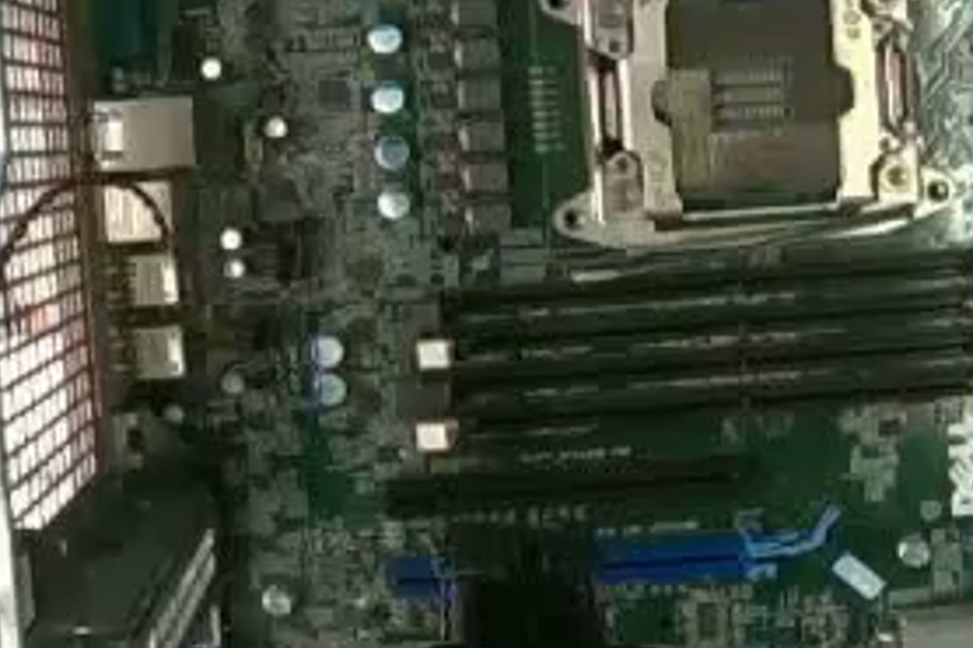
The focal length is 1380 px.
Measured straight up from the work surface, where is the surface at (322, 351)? Its height is 0.017 meters.
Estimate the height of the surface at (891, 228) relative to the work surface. Its height is 0.000 meters.
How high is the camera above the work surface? It's 0.357 meters up.
